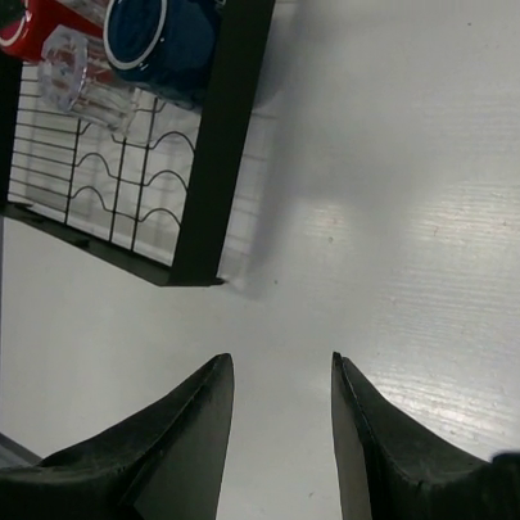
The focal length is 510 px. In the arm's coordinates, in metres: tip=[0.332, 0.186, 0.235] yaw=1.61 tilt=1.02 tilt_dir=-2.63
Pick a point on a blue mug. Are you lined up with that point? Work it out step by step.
Blue mug: at (161, 41)
Where the gripper would land if it went straight down: (497, 330)
Error right in the picture: about -0.186 m
Error up in the picture: about 0.196 m
Picture right, in the arm's axes = (cos(yaw), sin(yaw)) = (cos(1.61), sin(1.61)) = (-0.039, 0.999)
Picture up, in the arm's axes = (-sin(yaw), cos(yaw)) = (-0.999, -0.039)
Move = error right * picture right + error up * picture up = -0.186 * (-0.039, 0.999) + 0.196 * (-0.999, -0.039) = (-0.189, -0.193) m
Target = tip + move = (0.332, 0.186) + (-0.189, -0.193) = (0.143, -0.007) m
Length of the move = sqrt((-0.189)^2 + (-0.193)^2) = 0.270 m
Lined up (within 0.02 m)? 0.270 >= 0.02, so no
